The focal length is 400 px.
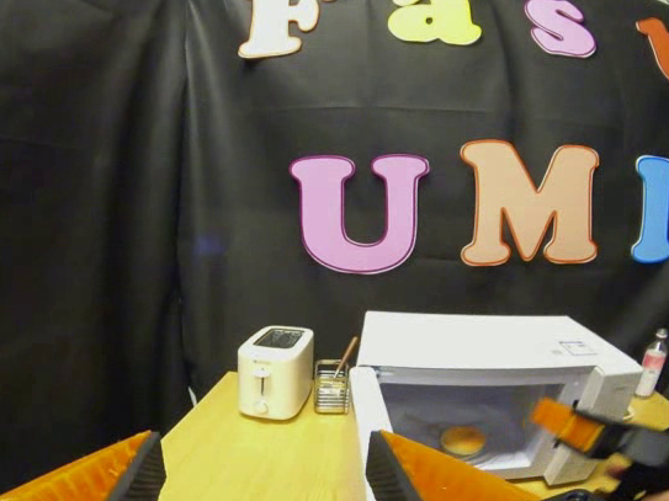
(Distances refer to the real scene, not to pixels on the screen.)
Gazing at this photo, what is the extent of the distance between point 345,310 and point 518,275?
410mm

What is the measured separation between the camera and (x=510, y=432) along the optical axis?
0.553 meters

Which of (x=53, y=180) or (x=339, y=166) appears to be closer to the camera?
(x=53, y=180)

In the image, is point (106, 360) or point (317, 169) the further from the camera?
point (317, 169)

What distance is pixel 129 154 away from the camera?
2.492 feet

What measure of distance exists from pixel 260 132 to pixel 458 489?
939mm

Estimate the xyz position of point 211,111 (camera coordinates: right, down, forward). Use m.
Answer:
(-0.304, -0.413, 0.923)

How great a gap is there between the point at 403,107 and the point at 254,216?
461mm

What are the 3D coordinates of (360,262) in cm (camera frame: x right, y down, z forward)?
(6.0, 3.1, 89.1)

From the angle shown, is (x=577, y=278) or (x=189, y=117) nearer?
(x=577, y=278)

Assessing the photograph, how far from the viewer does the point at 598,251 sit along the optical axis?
777mm

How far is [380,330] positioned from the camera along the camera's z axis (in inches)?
23.44

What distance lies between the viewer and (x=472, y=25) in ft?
2.639

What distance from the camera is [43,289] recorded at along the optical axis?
0.527 meters

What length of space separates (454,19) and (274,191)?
2.296 feet

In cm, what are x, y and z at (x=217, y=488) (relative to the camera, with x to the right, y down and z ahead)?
(-15.6, 39.8, 46.2)

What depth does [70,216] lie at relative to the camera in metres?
0.588

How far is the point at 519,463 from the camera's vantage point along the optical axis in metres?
0.477

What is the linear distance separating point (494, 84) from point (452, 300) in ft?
1.911

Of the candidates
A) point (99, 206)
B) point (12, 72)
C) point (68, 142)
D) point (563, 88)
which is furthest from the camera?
point (563, 88)

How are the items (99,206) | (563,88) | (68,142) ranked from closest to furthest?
(68,142)
(99,206)
(563,88)

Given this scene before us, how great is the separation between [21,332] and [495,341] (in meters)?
0.744

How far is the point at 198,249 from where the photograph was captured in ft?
3.114
